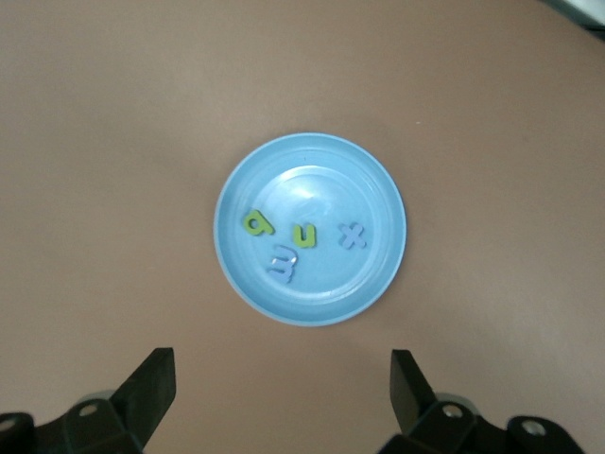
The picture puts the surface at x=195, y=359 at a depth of 428 mm.
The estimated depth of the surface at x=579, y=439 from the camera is 384 mm.
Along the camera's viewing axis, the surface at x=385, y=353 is 403 mm out.
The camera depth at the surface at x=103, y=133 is 427 mm.
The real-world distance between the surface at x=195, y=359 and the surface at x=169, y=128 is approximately 270 mm.
